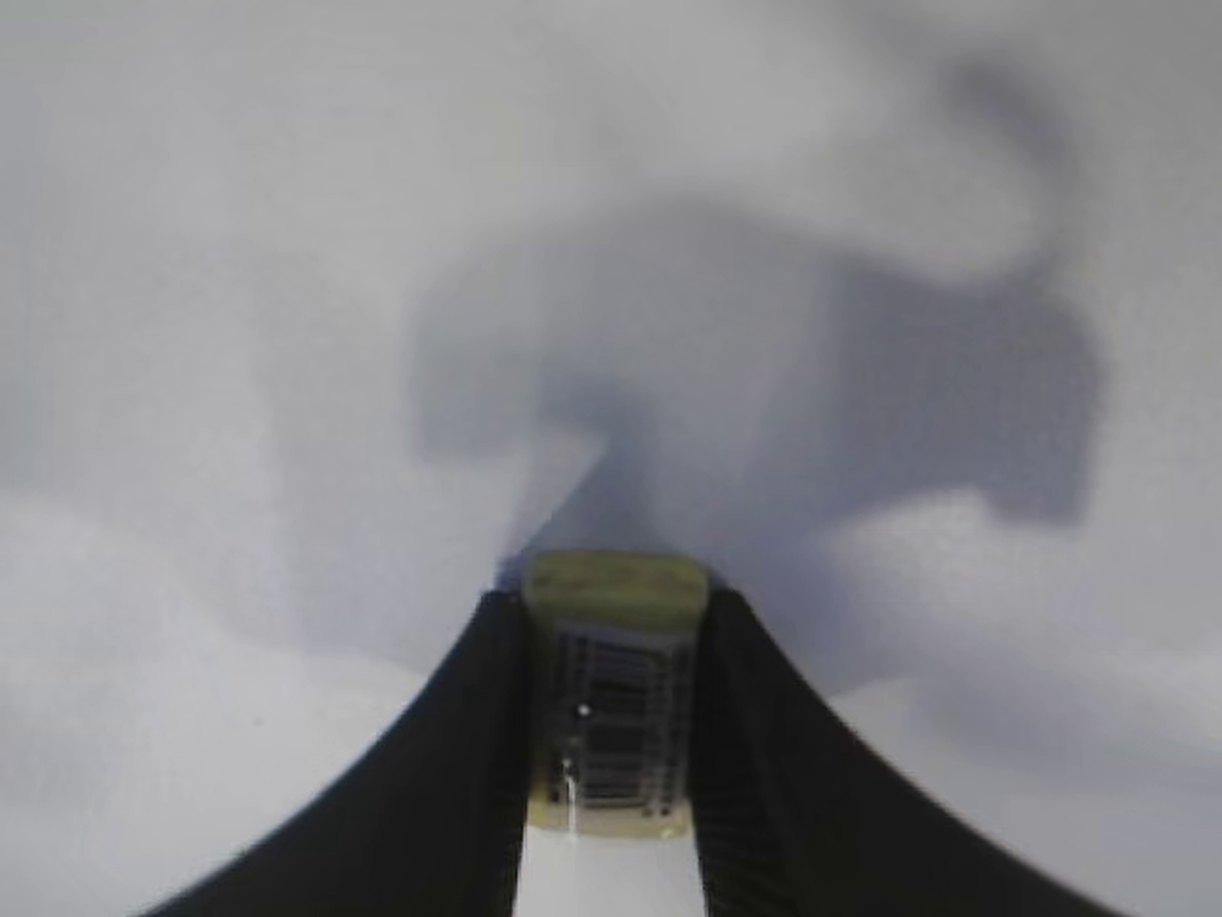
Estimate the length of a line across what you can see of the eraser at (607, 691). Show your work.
True size: about 3.4 cm
Edge pixels: (596, 835), (618, 551)
Apparent size = sqrt((618 - 596)^2 + (835 - 551)^2) = 285 px
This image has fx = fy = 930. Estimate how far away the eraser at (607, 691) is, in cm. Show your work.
Depth = focal length * true size / apparent size = 930 * 3.4 / 285 = 11.1 cm
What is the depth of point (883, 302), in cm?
10.1
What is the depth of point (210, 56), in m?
0.098
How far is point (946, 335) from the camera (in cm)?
10.1
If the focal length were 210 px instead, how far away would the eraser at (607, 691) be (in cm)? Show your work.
Depth = focal length * true size / apparent size = 210 * 3.4 / 285 = 2.5 cm
